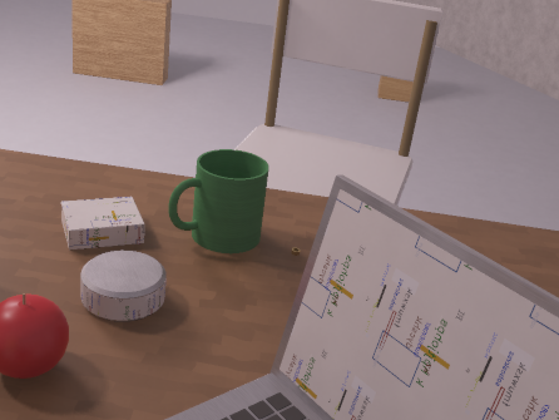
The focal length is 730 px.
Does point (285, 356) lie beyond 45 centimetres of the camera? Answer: yes
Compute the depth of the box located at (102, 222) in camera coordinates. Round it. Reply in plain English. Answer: The photo places the box located at (102, 222) at a depth of 82 centimetres.
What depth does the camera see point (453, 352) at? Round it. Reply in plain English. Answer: From the viewpoint of this photo, point (453, 352) is 52 centimetres away.
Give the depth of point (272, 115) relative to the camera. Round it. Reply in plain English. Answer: The estimated depth of point (272, 115) from the camera is 202 centimetres.
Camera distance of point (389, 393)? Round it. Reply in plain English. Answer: The distance from the camera to point (389, 393) is 56 centimetres.
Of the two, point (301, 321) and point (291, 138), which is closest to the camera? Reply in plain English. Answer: Between point (291, 138) and point (301, 321), the nearer to the camera turns out to be point (301, 321).
